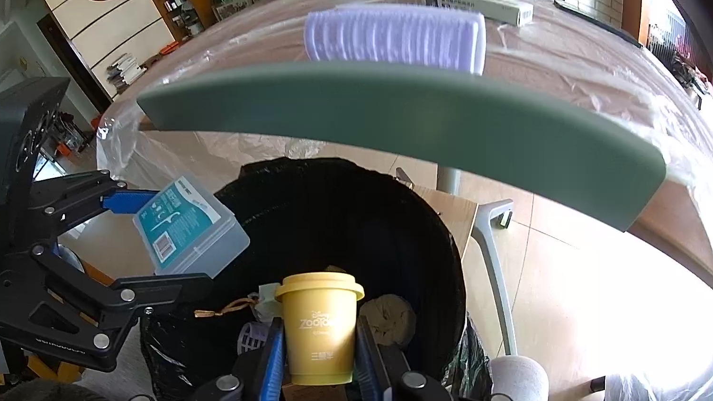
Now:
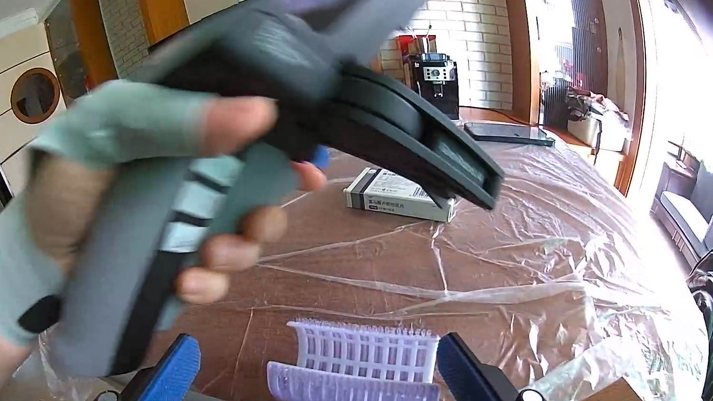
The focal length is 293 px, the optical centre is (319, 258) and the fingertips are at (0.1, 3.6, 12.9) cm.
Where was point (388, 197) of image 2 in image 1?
out of view
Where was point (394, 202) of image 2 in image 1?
[465, 0]
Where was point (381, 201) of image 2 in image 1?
[453, 0]
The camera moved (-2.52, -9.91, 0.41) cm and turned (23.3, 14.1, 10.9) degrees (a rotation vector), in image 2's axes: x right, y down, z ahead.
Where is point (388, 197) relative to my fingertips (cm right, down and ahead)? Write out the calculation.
In image 1: out of view, so can't triangulate
Depth by eye ≈ 23.4 cm
Right of the camera ≈ 5.7 cm
Down from the camera ≈ -5.0 cm
Offset = (right, down, depth) - fingertips = (5.7, -5.0, 23.4) - (0.1, 3.6, 12.9) = (5.6, -8.6, 10.5) cm
Would closing now pinch that exact spot? no
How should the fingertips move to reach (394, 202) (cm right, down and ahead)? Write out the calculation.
In image 1: (465, 0)
Lens distortion: too large to triangulate
Depth by eye ≈ 23.3 cm
Right of the camera ≈ 6.2 cm
Down from the camera ≈ -4.6 cm
Offset = (right, down, depth) - fingertips = (6.2, -4.6, 23.3) - (0.1, 3.6, 12.9) = (6.1, -8.2, 10.4) cm
Would closing now pinch that exact spot? no
